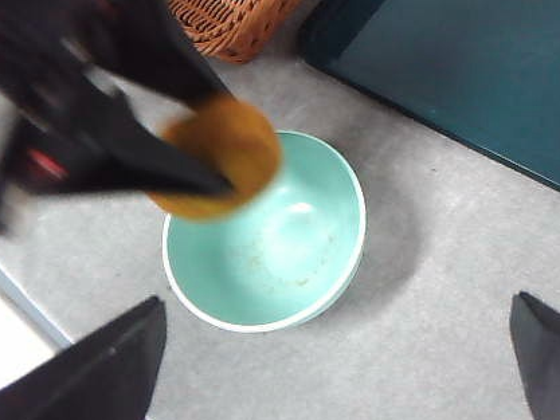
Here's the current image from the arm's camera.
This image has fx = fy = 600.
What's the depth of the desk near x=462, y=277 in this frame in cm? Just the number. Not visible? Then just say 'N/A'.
35.3
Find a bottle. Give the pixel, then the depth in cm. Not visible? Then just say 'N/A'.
N/A
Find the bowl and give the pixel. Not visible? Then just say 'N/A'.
x=267, y=238
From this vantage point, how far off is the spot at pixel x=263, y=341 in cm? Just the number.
37.9
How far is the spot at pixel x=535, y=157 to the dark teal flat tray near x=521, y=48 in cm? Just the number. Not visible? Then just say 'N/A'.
8.3
